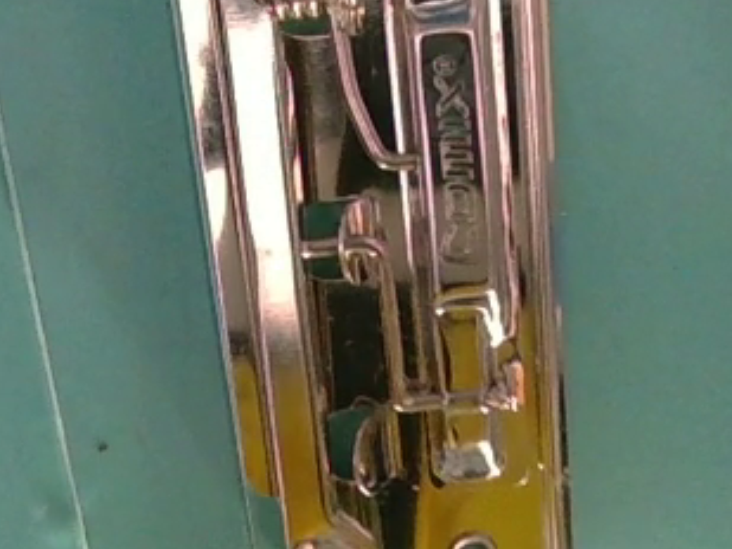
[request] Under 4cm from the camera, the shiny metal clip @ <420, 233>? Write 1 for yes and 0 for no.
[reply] 0
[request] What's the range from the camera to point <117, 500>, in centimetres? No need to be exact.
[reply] Close to 10cm.
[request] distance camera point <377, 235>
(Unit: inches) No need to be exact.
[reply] 4in from the camera.
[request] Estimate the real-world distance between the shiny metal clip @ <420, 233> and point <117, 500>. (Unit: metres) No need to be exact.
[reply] It comes to 0.05m.
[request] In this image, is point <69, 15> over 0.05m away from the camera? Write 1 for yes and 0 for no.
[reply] 1
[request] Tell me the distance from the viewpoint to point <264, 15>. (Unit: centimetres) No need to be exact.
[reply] Depth: 9cm.
